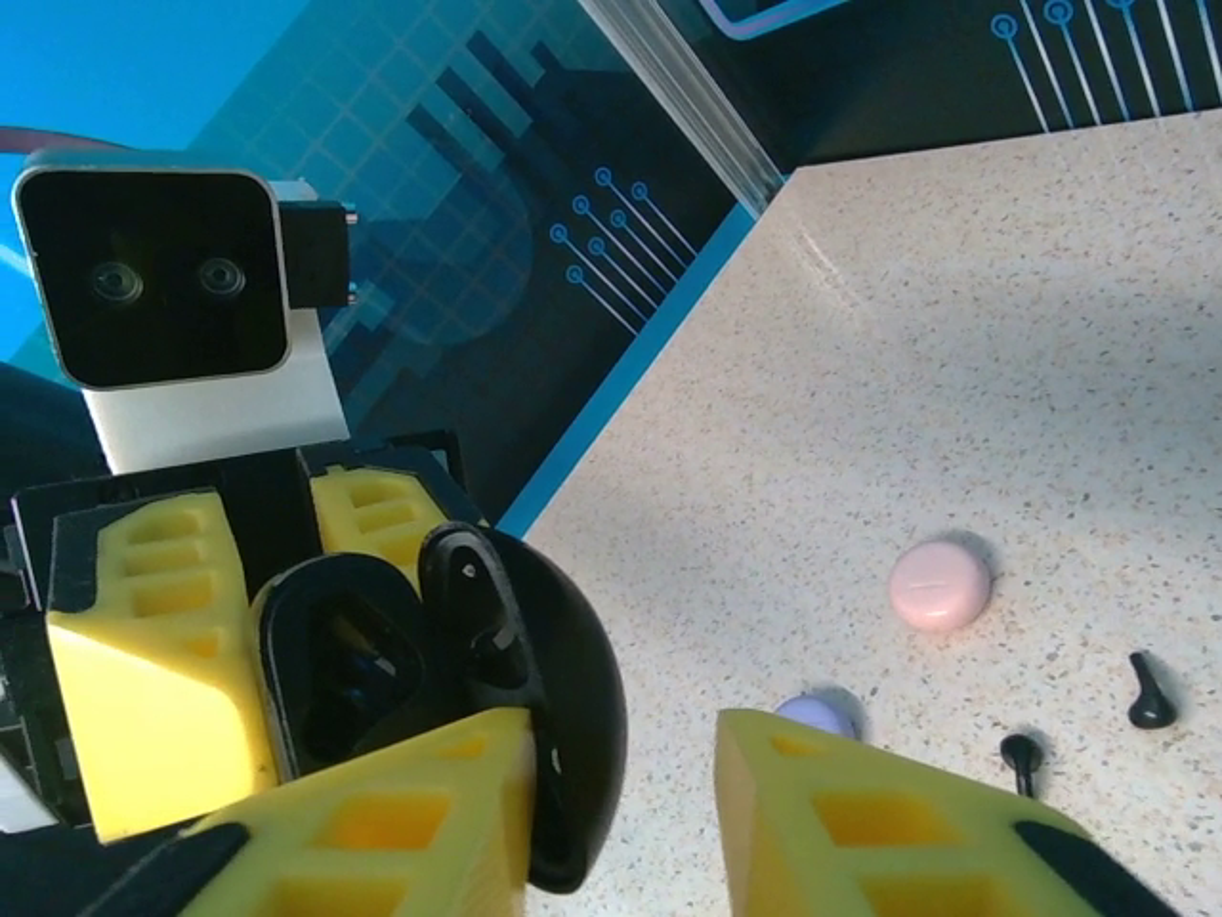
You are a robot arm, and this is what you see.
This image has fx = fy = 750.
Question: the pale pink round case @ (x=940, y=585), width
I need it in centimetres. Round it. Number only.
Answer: 5

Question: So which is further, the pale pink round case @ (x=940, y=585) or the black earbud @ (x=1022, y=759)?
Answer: pale pink round case

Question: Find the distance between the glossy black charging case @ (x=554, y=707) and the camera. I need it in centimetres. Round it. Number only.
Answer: 9

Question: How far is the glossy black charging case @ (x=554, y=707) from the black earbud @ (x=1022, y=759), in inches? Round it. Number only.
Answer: 12

